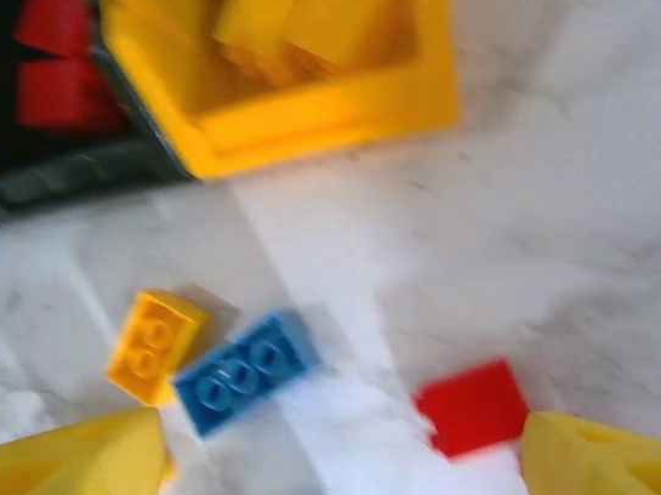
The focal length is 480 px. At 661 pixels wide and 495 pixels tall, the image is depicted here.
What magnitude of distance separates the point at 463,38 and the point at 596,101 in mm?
65

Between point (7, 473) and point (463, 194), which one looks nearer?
point (7, 473)

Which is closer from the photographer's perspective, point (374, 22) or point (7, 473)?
point (7, 473)

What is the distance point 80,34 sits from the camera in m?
0.24

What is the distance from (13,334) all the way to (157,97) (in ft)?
0.61

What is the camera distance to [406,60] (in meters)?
0.18

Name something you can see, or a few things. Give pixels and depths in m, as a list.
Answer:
- blue brick [245,373]: 0.217 m
- red brick [473,409]: 0.191 m
- yellow bin [318,115]: 0.195 m

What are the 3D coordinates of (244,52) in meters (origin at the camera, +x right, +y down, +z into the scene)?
(-0.039, -0.087, 0.215)

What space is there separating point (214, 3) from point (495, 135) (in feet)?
0.50

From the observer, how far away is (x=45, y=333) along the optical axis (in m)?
0.28

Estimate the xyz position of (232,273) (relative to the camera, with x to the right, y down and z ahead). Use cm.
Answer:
(-5.0, 1.3, 24.4)

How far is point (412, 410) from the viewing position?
0.21 m

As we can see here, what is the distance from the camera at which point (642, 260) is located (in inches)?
7.51

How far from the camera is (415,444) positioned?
21.1 cm

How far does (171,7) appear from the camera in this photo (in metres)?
0.20

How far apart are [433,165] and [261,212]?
88mm

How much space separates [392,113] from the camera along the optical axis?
0.19m

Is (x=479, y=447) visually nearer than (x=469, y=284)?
Yes
